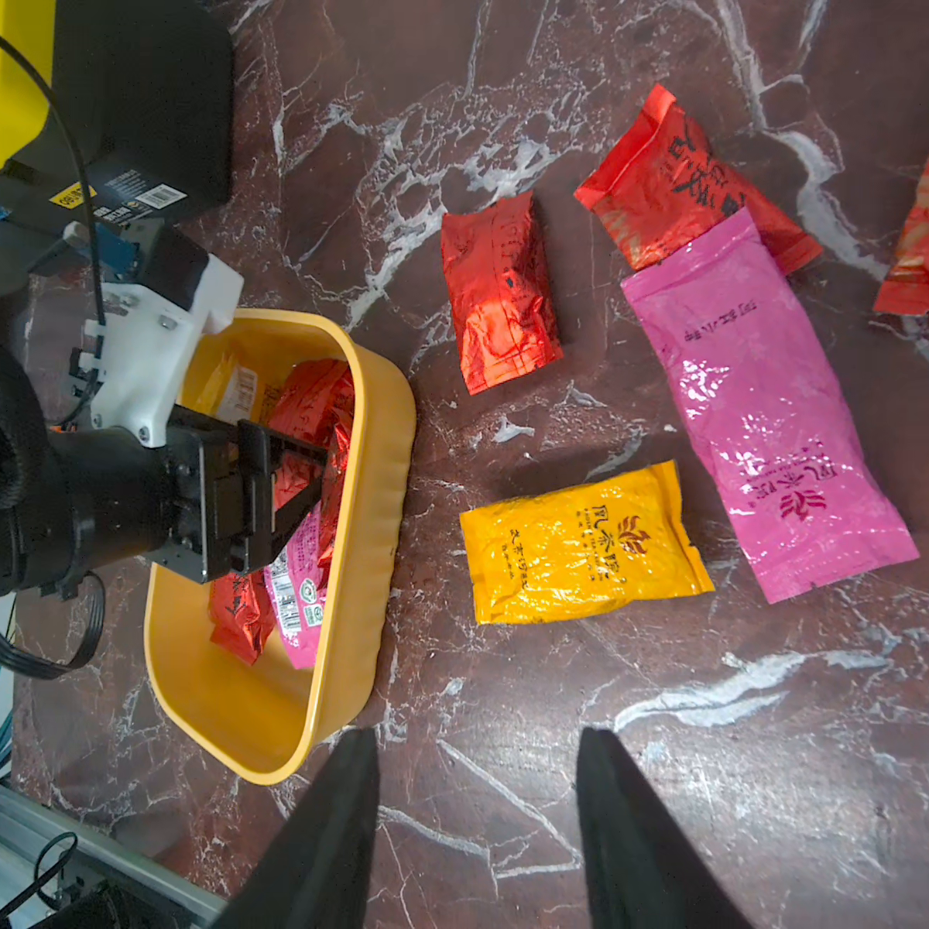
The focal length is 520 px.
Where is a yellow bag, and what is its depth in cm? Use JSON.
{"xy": [572, 553], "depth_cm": 23.6}
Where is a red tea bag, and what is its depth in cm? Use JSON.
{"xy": [489, 243], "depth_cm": 27.5}
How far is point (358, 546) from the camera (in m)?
0.278
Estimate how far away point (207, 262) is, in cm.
24.9
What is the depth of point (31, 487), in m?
0.191
